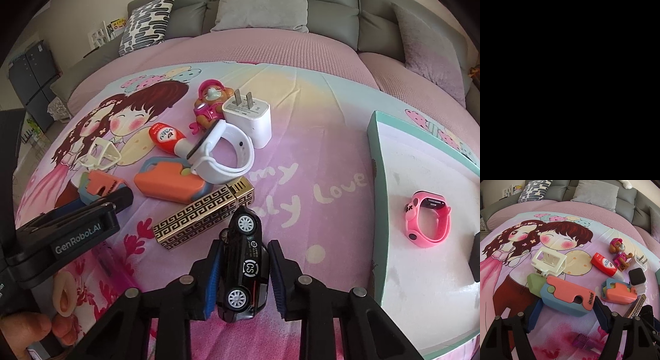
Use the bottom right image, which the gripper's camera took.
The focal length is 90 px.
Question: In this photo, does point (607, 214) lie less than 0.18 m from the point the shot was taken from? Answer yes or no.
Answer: no

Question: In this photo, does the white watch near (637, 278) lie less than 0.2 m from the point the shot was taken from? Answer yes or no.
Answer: yes

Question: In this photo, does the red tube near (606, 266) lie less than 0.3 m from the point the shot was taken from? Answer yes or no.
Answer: yes

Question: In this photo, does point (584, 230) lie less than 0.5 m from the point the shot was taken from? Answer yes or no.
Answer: yes

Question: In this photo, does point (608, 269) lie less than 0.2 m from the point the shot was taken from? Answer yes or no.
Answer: yes

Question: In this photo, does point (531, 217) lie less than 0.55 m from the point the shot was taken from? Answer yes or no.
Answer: yes

